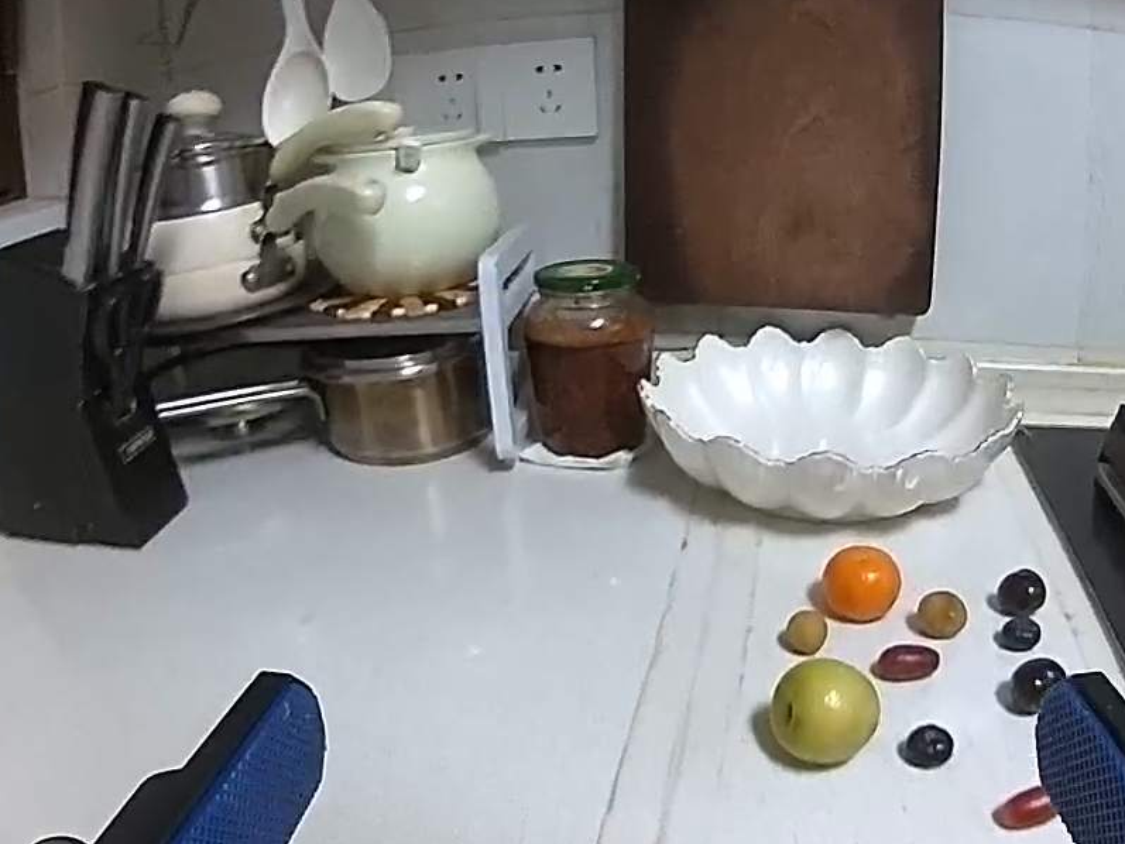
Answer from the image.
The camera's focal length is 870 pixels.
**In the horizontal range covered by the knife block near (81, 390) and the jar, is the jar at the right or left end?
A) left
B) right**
B)

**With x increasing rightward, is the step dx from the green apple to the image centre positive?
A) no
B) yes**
A)

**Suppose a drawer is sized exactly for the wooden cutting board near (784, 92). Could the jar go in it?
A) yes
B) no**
A)

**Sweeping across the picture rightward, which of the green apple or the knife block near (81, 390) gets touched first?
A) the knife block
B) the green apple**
A)

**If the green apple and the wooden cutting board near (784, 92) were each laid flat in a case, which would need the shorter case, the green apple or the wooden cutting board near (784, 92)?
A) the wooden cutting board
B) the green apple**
B)

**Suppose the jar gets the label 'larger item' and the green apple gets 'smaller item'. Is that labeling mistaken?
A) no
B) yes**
A)

